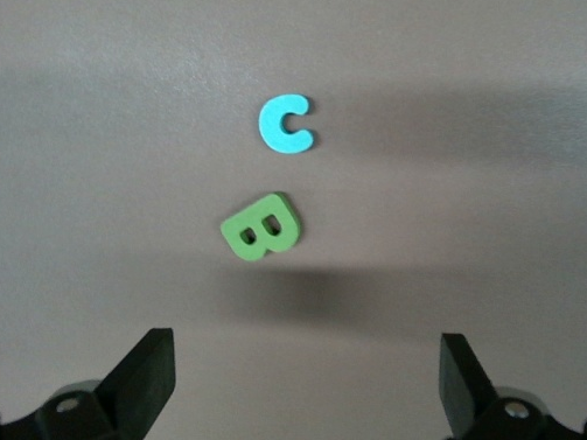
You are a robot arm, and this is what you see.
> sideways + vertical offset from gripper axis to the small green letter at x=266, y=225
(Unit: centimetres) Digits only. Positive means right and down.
[-2, -4]
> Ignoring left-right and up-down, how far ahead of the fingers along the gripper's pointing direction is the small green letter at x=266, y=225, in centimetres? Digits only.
4
